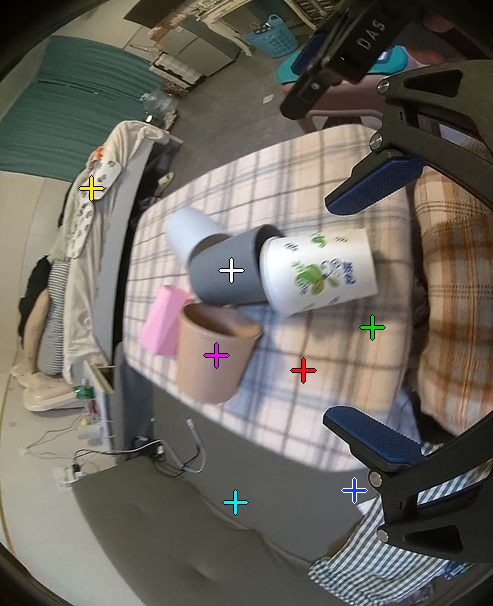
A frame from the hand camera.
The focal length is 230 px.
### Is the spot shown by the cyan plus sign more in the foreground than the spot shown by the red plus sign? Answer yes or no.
No

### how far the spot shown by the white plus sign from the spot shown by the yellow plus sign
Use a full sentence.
As the crow flies, the spot shown by the white plus sign to the spot shown by the yellow plus sign is 165.6 cm.

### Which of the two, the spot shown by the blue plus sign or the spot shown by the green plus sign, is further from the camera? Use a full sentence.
Measured from the camera, the farther of the spot shown by the blue plus sign and the spot shown by the green plus sign is the spot shown by the blue plus sign.

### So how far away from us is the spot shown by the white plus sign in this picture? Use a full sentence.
From the lens, the spot shown by the white plus sign is about 20.5 cm away.

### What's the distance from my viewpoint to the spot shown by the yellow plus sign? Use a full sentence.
The spot shown by the yellow plus sign lies at roughly 111.7 cm from the camera.

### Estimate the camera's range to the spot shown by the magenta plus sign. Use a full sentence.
The camera sees the spot shown by the magenta plus sign at a depth of 21.1 cm.

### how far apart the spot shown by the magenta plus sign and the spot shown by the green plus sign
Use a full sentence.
The distance separating the spot shown by the magenta plus sign and the spot shown by the green plus sign is roughly 14.3 cm.

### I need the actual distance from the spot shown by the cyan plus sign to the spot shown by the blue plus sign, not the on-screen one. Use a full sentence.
The actual distance between the spot shown by the cyan plus sign and the spot shown by the blue plus sign is close to 38.7 cm.

